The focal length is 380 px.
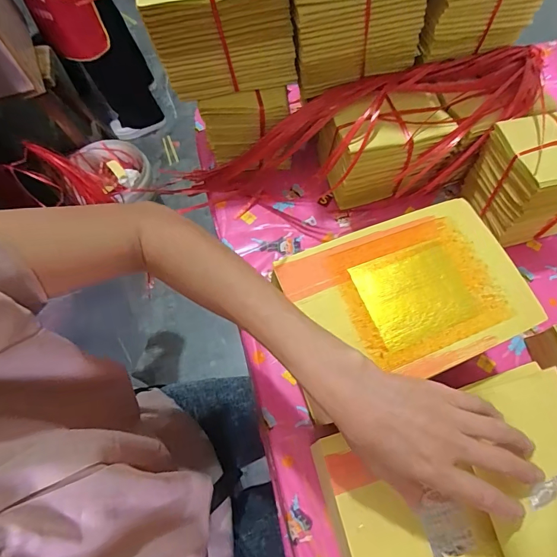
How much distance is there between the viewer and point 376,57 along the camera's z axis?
47.7 centimetres

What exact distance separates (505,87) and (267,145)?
0.334m

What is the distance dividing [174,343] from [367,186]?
3.094 feet

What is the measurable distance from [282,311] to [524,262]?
443 millimetres

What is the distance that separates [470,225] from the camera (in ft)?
1.266

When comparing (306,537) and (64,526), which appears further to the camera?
(306,537)

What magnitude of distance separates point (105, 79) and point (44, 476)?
71.50 inches

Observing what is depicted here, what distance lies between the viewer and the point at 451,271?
14.27 inches

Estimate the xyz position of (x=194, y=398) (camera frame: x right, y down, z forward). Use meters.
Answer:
(-0.129, 0.191, 0.629)

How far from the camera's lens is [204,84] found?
1.615ft

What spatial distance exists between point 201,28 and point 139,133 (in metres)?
1.329

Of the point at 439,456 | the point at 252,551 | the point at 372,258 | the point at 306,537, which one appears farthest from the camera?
the point at 252,551

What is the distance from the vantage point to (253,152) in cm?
54.3

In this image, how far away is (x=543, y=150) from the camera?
43.8 cm

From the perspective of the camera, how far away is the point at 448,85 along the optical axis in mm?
494

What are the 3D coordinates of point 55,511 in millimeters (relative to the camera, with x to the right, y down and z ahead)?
(-126, 133, 239)

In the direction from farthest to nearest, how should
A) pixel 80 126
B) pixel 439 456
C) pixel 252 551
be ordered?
pixel 80 126
pixel 252 551
pixel 439 456

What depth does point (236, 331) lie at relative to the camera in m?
1.254

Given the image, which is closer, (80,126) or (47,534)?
(47,534)

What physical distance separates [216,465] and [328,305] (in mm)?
327

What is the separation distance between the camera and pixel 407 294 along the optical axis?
0.357m

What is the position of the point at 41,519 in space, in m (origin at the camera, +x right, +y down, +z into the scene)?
(-0.129, 0.133, 0.231)

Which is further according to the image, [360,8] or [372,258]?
[360,8]
